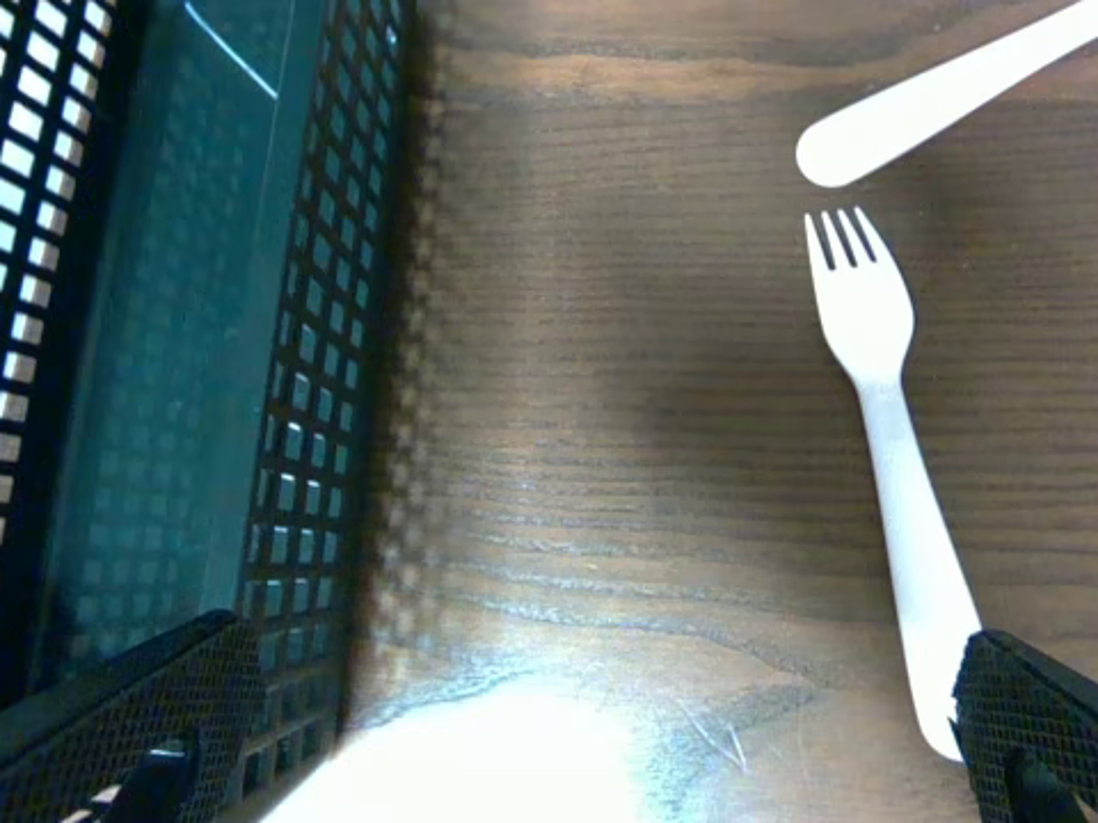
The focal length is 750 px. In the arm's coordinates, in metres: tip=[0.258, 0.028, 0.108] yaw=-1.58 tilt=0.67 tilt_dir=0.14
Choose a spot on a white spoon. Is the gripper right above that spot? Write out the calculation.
White spoon: pixel (861, 138)
Spot straight below the gripper: (651, 629)
Offset right in the picture ~ 0.067 m
Offset up in the picture ~ 0.150 m
Picture right, in the arm's axes = (cos(yaw), sin(yaw)) = (cos(-1.58), sin(-1.58)) = (-0.009, -1.000)
Picture up, in the arm's axes = (-sin(yaw), cos(yaw)) = (1.000, -0.009)
Move = offset right * picture right + offset up * picture up = 0.067 * (-0.009, -1.000) + 0.150 * (1.000, -0.009) = (0.149, -0.068) m
New position = tip + move = (0.258, 0.028) + (0.149, -0.068) = (0.407, -0.040) m
Distance to move = sqrt(0.149**2 + (-0.068)**2) = 0.164 m
Lined up (within 0.02 m)? 0.164 >= 0.02, so no
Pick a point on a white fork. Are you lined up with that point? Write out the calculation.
White fork: pixel (865, 307)
Spot straight below the gripper: (651, 629)
Offset right in the picture ~ 0.063 m
Offset up in the picture ~ 0.091 m
Picture right, in the arm's axes = (cos(yaw), sin(yaw)) = (cos(-1.58), sin(-1.58)) = (-0.009, -1.000)
Picture up, in the arm's axes = (-sin(yaw), cos(yaw)) = (1.000, -0.009)
Move = offset right * picture right + offset up * picture up = 0.063 * (-0.009, -1.000) + 0.091 * (1.000, -0.009) = (0.090, -0.064) m
New position = tip + move = (0.258, 0.028) + (0.090, -0.064) = (0.348, -0.036) m
Distance to move = sqrt(0.090**2 + (-0.064)**2) = 0.110 m
Lined up (within 0.02 m)? 0.110 >= 0.02, so no
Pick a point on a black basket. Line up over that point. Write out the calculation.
Black basket: pixel (138, 149)
Spot straight below the gripper: (651, 629)
Offset right in the picture ~ -0.177 m
Offset up in the picture ~ 0.158 m
Picture right, in the arm's axes = (cos(yaw), sin(yaw)) = (cos(-1.58), sin(-1.58)) = (-0.009, -1.000)
Picture up, in the arm's axes = (-sin(yaw), cos(yaw)) = (1.000, -0.009)
Move = offset right * picture right + offset up * picture up = -0.177 * (-0.009, -1.000) + 0.158 * (1.000, -0.009) = (0.160, 0.176) m
New position = tip + move = (0.258, 0.028) + (0.160, 0.176) = (0.418, 0.204) m
Distance to move = sqrt(0.160**2 + 0.176**2) = 0.238 m
Already lined up (within 0.02 m)? 0.238 >= 0.02, so no
